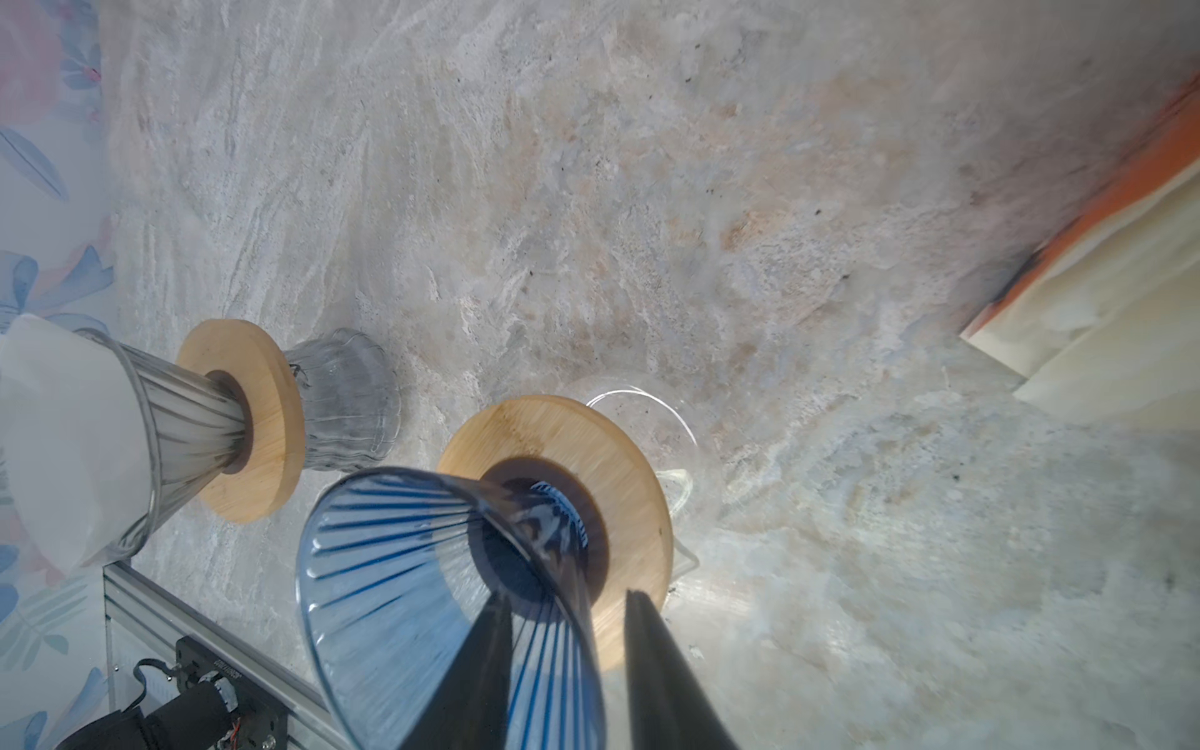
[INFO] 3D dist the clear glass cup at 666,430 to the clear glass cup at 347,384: 22.4 centimeters
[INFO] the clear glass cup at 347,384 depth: 30.3 centimeters
